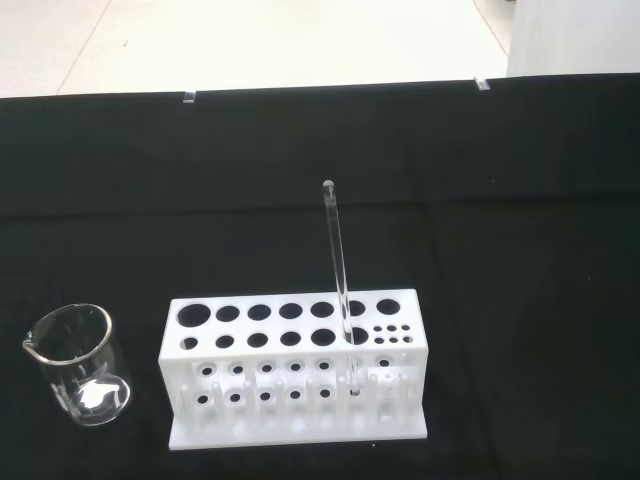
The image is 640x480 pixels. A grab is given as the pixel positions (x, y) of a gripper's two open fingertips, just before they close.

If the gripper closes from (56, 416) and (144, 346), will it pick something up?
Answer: No

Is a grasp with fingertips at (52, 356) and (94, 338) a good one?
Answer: No

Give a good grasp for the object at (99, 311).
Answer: [[25, 380], [127, 334]]

